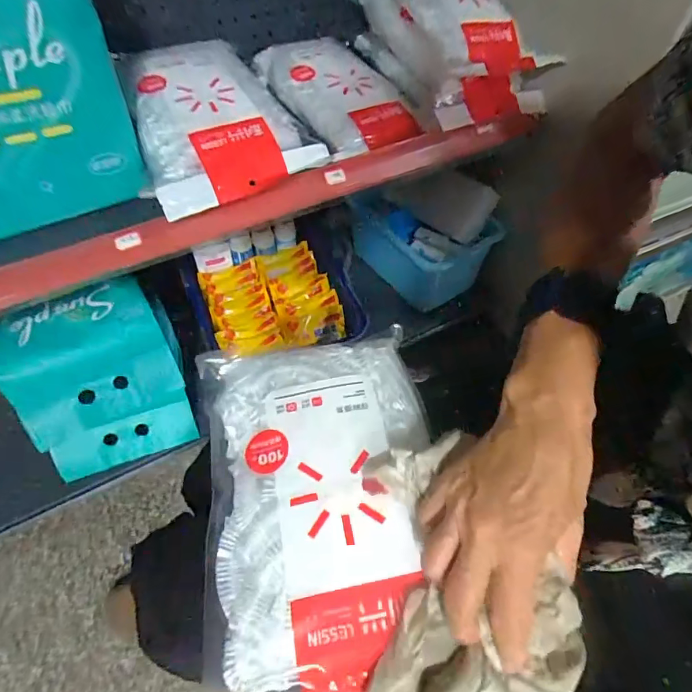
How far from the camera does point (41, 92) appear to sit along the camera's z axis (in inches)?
16.08

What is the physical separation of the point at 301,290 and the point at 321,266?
0.072m

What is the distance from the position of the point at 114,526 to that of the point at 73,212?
0.523m

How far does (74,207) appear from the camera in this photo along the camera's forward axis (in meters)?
0.499

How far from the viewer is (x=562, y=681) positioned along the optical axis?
26.0cm

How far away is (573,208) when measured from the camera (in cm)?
75.4

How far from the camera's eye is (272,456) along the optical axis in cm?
34.3

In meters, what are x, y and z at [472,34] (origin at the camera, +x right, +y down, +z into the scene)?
(0.157, -0.387, 0.571)

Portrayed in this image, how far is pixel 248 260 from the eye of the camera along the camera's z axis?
0.837m

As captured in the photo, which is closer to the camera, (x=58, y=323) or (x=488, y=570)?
(x=488, y=570)

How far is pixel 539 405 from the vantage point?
275mm

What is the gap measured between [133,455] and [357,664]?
1.718 feet

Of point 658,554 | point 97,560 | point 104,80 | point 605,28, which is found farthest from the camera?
point 97,560

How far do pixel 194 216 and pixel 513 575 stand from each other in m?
0.439

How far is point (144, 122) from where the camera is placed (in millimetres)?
500

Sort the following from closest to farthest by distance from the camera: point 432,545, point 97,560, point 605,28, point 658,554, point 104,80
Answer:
point 658,554, point 432,545, point 104,80, point 605,28, point 97,560

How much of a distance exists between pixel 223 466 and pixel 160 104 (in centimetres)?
40.1

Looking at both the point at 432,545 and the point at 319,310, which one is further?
the point at 319,310

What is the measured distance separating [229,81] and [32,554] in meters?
0.760

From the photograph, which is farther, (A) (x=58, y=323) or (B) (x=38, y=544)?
(B) (x=38, y=544)

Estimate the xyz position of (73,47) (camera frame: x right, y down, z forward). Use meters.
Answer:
(-0.244, -0.267, 0.412)

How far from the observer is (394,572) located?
0.967ft

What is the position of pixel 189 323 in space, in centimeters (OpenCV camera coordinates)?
(-25.7, -3.6, 75.5)
